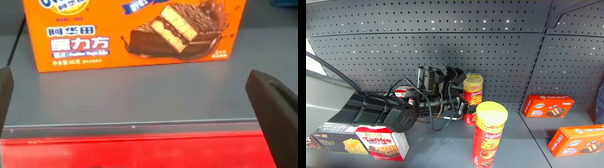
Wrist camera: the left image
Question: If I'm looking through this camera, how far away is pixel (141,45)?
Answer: That's 10.5 inches.

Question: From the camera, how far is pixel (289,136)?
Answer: That's 3.9 inches.

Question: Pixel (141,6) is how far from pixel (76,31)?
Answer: Straight line: 2.2 inches.

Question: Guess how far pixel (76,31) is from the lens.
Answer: Maybe 9.7 inches.

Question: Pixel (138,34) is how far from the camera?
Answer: Somewhere near 10.2 inches.

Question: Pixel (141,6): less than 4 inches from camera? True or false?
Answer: False

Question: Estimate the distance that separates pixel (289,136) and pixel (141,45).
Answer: Estimated: 7.1 inches.

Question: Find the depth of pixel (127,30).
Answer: 10.0 inches.

